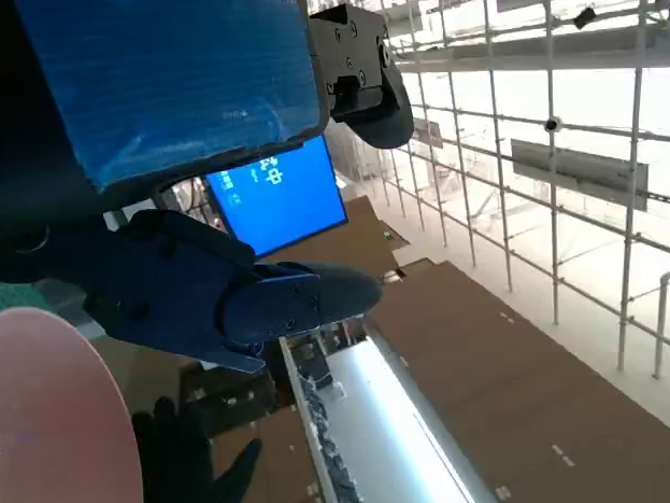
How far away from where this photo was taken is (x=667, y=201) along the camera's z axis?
7.233 ft

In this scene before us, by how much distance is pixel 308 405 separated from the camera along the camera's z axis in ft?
9.59

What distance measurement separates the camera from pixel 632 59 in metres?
2.10

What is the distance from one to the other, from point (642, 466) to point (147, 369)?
2.62 metres

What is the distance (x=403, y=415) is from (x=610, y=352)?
140.7 centimetres

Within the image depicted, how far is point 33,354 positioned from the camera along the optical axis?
0.30 m

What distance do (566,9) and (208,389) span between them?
330.0 cm

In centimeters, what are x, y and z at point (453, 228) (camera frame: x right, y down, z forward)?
(121.2, -23.2, 433.9)

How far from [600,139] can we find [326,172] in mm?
2029

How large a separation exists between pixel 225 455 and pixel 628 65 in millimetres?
3063

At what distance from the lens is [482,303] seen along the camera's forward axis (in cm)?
305.3

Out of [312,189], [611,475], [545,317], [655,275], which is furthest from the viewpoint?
[545,317]

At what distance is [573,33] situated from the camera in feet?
7.79

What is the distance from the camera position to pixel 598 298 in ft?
9.24

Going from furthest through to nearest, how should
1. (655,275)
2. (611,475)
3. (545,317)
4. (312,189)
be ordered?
(545,317) > (655,275) > (611,475) > (312,189)

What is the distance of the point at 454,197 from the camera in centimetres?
419.7

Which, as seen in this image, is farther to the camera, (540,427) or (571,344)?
(571,344)

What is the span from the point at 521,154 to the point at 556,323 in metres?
1.27

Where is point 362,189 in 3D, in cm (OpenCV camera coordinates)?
(36.9, -82.5, 559.5)

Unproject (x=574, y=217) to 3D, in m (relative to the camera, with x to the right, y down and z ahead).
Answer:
(1.610, -0.231, 2.831)

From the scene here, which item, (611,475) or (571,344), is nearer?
(611,475)

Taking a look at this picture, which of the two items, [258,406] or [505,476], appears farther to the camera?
[258,406]

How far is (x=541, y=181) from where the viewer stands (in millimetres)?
3040
